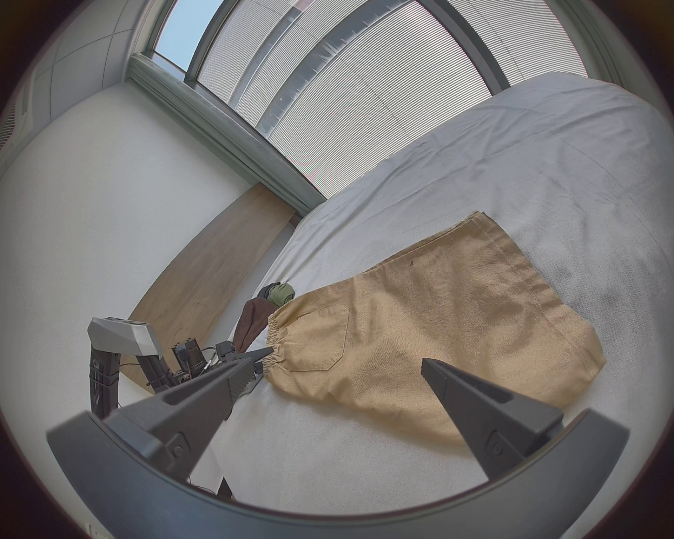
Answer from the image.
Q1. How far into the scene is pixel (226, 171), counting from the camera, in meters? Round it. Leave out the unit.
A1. 1.20

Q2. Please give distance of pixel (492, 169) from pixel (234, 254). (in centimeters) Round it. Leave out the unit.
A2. 120

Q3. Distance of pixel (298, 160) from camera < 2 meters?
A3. Yep

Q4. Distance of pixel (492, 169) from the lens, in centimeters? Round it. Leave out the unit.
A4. 26

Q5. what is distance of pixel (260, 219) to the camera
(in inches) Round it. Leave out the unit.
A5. 48

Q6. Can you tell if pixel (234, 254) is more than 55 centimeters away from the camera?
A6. Yep

